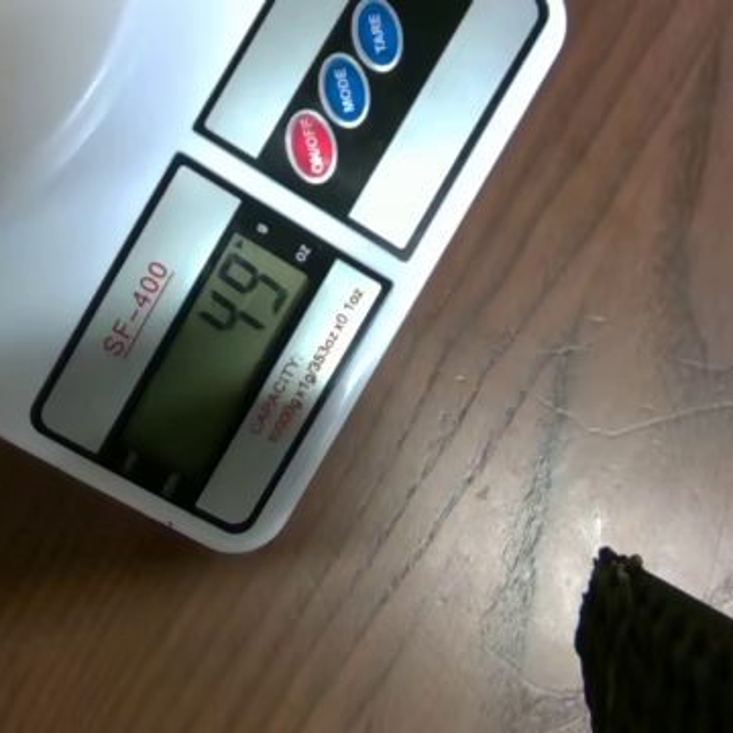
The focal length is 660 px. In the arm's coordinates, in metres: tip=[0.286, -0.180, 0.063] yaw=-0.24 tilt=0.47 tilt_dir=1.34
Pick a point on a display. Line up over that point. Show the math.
Display: at (196, 400)
Going straight down, the gripper lands at: (276, 517)
Gap right in the image: about -0.018 m
Gap up in the image: about 0.027 m
Image right, in the arm's axes = (cos(yaw), sin(yaw)) = (cos(-0.24), sin(-0.24)) = (0.971, -0.238)
Image up, in the arm's axes = (-sin(yaw), cos(yaw)) = (0.238, 0.971)
Move = gap right * image right + gap up * image up = -0.018 * (0.971, -0.238) + 0.027 * (0.238, 0.971) = (-0.011, 0.031) m
Goal = tip + move = (0.286, -0.180) + (-0.011, 0.031) = (0.275, -0.149) m
Distance to move = sqrt((-0.011)^2 + 0.031^2) = 0.033 m
Lined up already (within 0.02 m)? 0.033 >= 0.02, so no
